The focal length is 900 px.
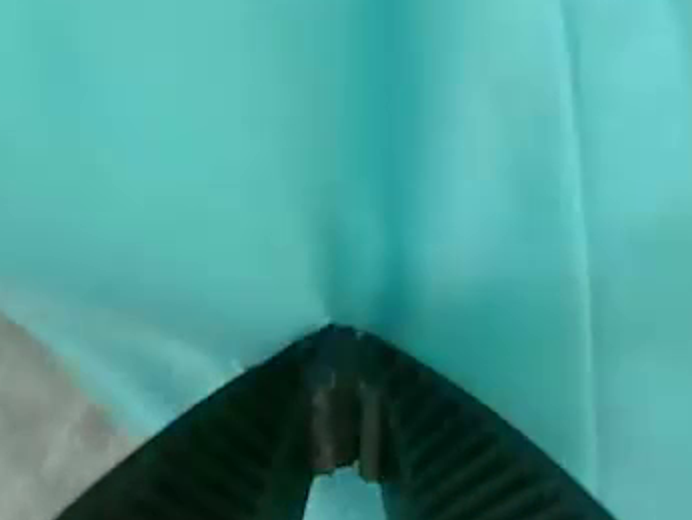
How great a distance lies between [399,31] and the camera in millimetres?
93

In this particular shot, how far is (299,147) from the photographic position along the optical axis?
0.102 meters

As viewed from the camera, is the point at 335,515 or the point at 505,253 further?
the point at 335,515

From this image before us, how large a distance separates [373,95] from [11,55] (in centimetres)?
3.8

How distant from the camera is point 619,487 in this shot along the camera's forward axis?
13.3cm

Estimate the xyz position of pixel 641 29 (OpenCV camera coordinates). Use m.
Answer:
(0.031, -0.024, 0.092)

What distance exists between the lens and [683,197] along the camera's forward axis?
4.03 inches

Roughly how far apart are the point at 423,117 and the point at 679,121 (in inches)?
1.12

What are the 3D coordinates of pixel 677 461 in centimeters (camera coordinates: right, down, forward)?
(4.8, 2.9, 12.9)

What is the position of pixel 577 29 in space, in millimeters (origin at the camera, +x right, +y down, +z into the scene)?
(24, -24, 93)

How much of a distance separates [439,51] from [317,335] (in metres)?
0.042

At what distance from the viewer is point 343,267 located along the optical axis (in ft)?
0.366

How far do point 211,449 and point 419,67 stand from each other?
0.158 ft

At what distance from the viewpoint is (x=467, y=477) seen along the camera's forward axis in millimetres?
99

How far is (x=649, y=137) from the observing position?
9.8cm

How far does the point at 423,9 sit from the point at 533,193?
0.081 feet

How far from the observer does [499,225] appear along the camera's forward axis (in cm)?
10.4

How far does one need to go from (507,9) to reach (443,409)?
1.87 inches

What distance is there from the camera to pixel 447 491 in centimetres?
9.8

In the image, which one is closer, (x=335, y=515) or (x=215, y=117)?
(x=215, y=117)
